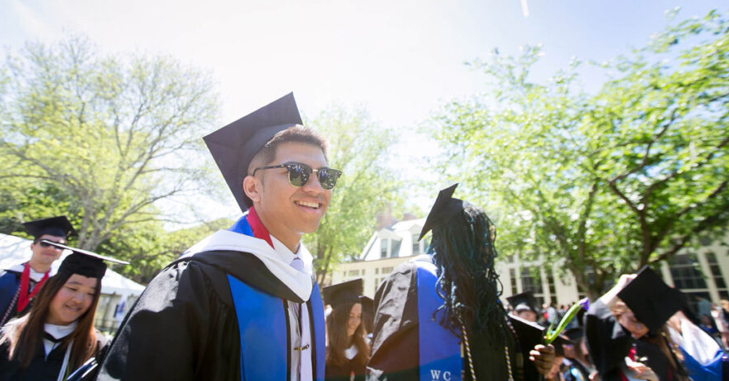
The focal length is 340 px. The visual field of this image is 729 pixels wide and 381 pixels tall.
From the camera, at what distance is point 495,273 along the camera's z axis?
2.70 meters

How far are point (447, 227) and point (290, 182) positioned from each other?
4.85ft

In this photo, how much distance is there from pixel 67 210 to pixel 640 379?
68.1 ft

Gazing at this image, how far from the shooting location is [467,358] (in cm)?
226

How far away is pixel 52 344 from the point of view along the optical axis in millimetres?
2355

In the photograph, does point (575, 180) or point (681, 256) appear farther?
point (681, 256)

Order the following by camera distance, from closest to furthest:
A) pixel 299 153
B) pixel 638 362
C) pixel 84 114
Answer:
1. pixel 299 153
2. pixel 638 362
3. pixel 84 114

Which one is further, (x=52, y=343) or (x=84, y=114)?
(x=84, y=114)

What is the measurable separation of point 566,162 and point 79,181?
1754 centimetres

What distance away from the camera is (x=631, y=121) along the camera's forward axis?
10.3m

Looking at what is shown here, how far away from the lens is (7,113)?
39.3 ft

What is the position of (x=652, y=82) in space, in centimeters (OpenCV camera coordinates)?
(809, -304, 998)

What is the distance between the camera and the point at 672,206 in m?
10.4

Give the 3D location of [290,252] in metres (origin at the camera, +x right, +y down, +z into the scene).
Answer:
(-0.38, 0.32, 1.70)

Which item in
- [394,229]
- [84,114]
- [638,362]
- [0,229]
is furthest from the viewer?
[394,229]

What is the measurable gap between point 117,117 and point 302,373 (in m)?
16.3

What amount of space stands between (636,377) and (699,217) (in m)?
9.94

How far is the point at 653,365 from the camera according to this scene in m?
3.23

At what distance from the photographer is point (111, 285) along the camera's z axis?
1116 centimetres

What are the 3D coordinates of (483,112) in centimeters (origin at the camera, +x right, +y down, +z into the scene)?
(474, -311, 1388)

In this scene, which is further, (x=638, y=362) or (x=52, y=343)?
(x=638, y=362)

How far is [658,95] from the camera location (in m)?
9.70

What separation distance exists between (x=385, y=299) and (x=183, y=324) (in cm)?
174
